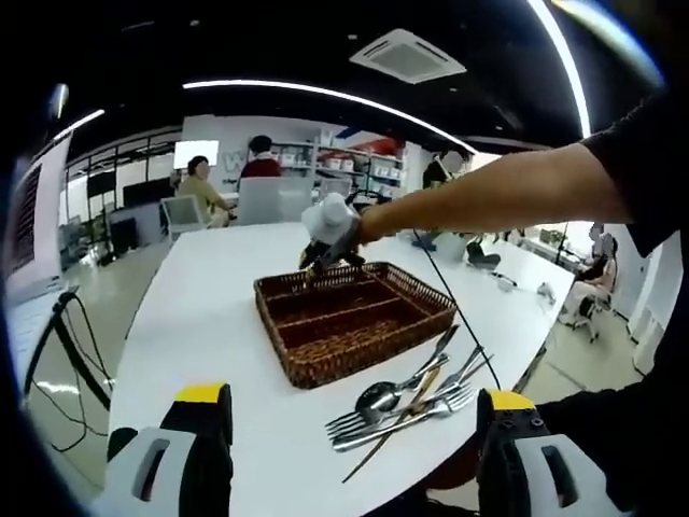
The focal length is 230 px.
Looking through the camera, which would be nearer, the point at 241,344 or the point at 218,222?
the point at 241,344

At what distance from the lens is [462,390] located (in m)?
0.273

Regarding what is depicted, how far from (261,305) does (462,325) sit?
0.410m

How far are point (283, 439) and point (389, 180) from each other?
228.06 inches

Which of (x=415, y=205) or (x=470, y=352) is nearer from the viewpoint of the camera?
(x=415, y=205)

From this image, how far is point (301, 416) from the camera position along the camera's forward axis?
0.760 feet

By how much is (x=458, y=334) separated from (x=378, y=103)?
399.9 centimetres

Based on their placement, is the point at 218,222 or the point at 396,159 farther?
the point at 396,159

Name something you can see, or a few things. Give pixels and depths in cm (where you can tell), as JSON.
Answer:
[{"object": "white table", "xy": [215, 312], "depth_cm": 38.2}, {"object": "brown wicker cutlery basket", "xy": [323, 323], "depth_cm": 35.5}, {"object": "black cable", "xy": [468, 327]}]

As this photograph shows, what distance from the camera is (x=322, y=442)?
8.01 inches

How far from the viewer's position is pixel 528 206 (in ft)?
0.646

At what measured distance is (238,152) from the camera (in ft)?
12.878

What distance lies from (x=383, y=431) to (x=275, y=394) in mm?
144

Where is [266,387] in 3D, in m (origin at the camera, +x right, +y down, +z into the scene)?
(-0.120, 0.144, 0.261)

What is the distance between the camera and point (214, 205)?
1.783 metres

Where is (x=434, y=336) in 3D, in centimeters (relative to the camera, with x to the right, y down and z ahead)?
(14.8, 11.1, 40.7)

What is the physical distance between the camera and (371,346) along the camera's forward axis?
12.17 inches

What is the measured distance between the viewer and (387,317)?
0.431 m
